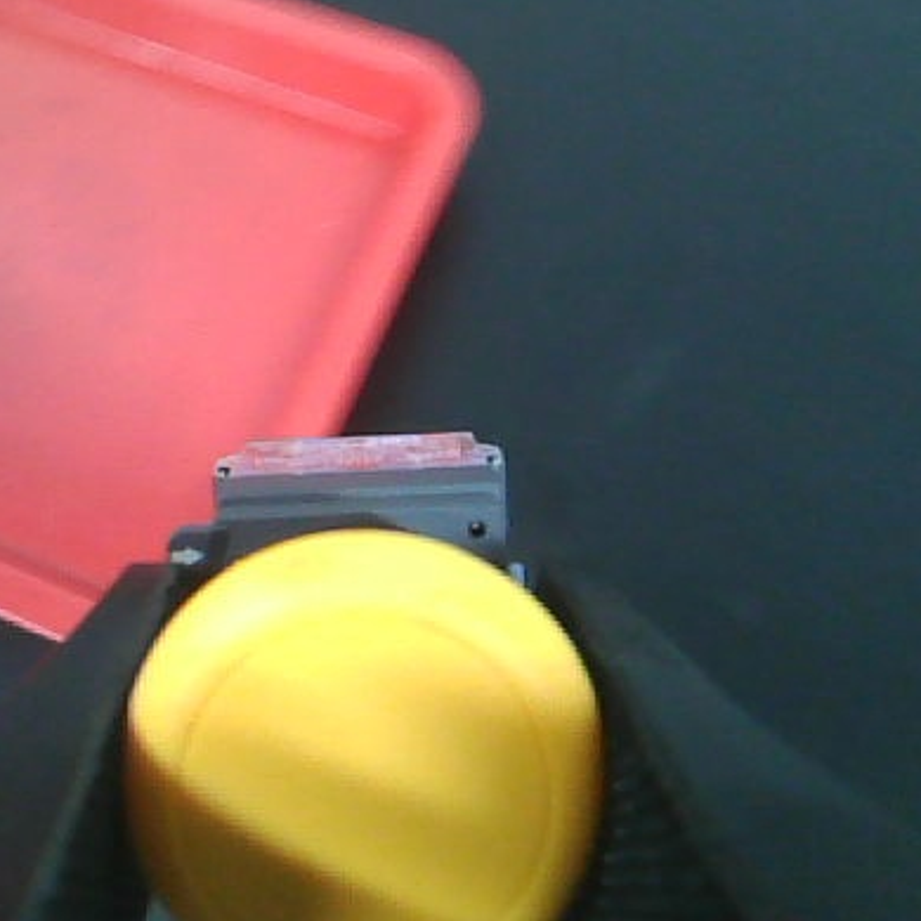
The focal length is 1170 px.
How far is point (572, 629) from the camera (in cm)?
10.2
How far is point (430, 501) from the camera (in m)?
0.137
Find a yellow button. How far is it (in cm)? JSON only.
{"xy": [367, 723], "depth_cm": 8.6}
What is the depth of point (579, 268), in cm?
43.9
